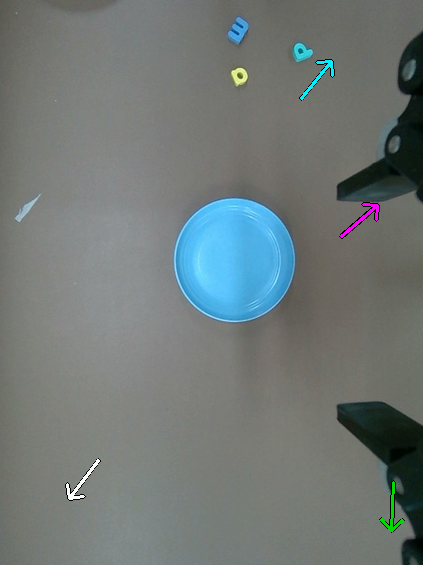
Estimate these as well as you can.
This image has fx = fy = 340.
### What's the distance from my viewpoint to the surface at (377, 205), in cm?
60.4 centimeters

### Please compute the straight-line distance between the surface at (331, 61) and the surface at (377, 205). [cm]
26.2 centimeters

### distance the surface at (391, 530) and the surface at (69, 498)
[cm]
57.3 centimeters

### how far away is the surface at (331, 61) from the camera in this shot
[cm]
58.8 centimeters

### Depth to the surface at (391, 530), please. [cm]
62.0 centimeters

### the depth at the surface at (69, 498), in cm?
54.4 centimeters

